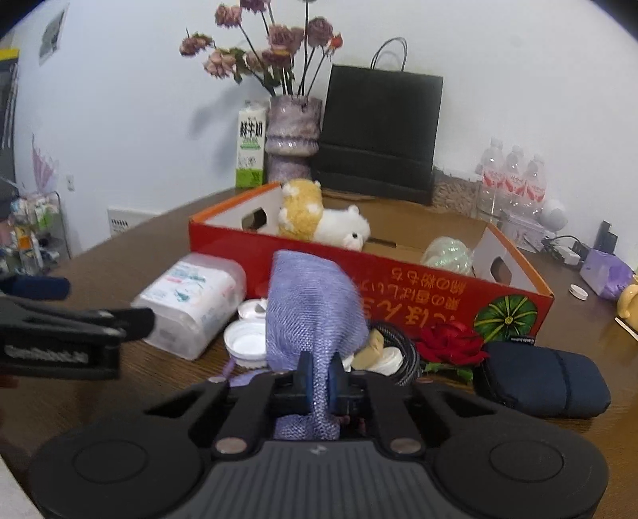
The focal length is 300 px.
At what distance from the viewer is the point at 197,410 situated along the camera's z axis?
6.7 cm

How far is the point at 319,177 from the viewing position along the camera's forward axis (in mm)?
648

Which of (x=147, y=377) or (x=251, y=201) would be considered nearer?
(x=147, y=377)

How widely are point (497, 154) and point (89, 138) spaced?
1.560 meters

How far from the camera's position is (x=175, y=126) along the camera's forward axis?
2.622 feet

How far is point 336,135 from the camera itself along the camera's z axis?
59.7 centimetres

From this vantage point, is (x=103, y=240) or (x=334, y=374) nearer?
(x=334, y=374)

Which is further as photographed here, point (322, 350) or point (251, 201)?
point (251, 201)

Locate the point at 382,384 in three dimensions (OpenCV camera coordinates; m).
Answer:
(0.020, 0.030, 0.090)

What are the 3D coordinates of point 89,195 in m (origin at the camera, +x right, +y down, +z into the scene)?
(-1.114, -0.452, 1.059)

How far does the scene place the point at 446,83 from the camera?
0.546 metres

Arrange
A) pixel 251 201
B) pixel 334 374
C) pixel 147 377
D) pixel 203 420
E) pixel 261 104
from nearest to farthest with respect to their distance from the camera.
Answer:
1. pixel 203 420
2. pixel 334 374
3. pixel 147 377
4. pixel 251 201
5. pixel 261 104

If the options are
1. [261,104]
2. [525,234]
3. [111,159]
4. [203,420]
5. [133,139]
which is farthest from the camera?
[111,159]

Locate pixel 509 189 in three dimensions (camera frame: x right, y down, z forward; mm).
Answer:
(451, -234, 572)

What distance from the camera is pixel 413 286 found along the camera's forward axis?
0.718ft

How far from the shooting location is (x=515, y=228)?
54.1cm

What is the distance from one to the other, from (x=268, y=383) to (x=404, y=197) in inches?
23.62

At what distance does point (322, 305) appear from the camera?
14.2 cm

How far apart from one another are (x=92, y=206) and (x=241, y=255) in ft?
4.523

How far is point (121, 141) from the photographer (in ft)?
2.891

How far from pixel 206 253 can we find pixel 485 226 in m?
0.378

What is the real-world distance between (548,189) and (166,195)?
1.210m

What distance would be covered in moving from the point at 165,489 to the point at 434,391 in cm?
7.4
